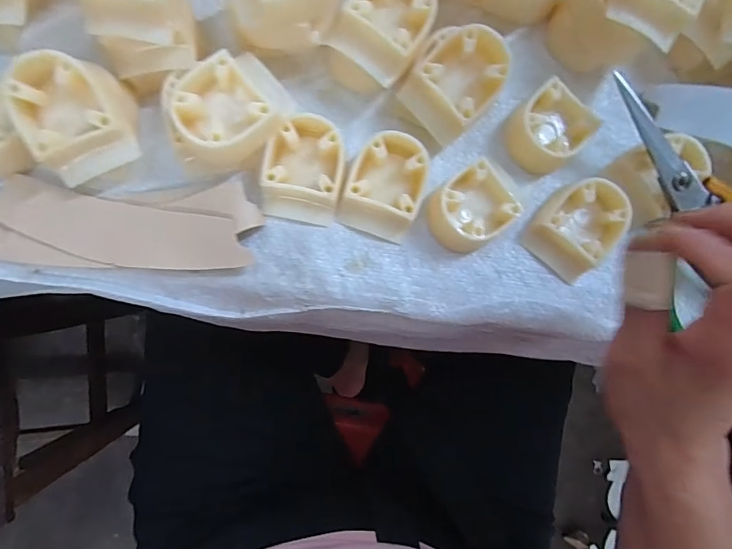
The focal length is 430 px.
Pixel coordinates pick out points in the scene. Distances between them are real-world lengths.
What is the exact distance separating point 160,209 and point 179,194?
0.046 feet

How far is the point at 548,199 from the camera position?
282mm

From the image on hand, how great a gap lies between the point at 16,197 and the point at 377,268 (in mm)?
213

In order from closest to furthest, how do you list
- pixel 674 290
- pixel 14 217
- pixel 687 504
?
1. pixel 674 290
2. pixel 687 504
3. pixel 14 217

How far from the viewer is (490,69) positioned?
0.247 m

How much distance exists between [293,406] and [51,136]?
0.845 ft

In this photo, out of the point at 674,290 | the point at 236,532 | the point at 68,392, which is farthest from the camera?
the point at 68,392

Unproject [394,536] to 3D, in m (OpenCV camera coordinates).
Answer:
(0.022, 0.199, 0.324)

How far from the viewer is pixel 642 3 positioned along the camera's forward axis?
246 millimetres

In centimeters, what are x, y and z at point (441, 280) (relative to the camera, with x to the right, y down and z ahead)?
(4.8, 0.4, 27.2)

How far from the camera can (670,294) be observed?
7.00 inches

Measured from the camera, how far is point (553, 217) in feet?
0.873

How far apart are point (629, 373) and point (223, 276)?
0.721 feet

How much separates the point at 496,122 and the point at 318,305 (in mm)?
170

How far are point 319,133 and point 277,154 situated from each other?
0.096 ft

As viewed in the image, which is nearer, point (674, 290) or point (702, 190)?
point (674, 290)

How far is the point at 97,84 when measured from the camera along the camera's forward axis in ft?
0.733

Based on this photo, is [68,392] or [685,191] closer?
[685,191]

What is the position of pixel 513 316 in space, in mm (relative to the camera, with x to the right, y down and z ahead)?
(94, 27, 271)

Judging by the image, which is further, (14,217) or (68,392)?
(68,392)

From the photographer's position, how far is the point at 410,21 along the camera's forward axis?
24.9 cm

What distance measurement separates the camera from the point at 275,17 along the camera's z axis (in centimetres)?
23.1

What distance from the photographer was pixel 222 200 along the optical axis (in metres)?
0.250
